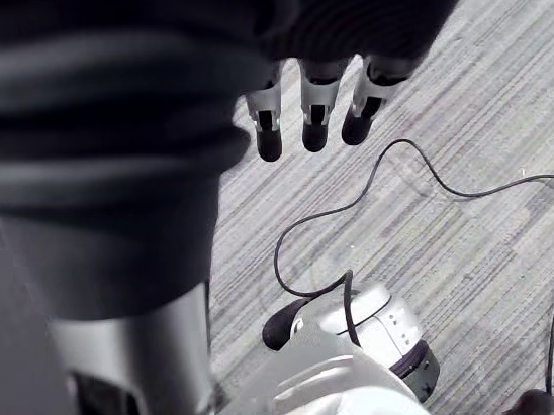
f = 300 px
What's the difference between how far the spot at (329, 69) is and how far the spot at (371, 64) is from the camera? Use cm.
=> The spot at (329, 69) sits 2.4 cm further back.
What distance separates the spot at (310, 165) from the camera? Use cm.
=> The depth is 68.0 cm.
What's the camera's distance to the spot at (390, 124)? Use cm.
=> The spot at (390, 124) sits about 67.0 cm away.
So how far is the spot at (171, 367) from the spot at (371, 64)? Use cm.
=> Roughly 10.5 cm in a straight line.
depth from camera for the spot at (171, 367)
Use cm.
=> It's about 7.8 cm away.
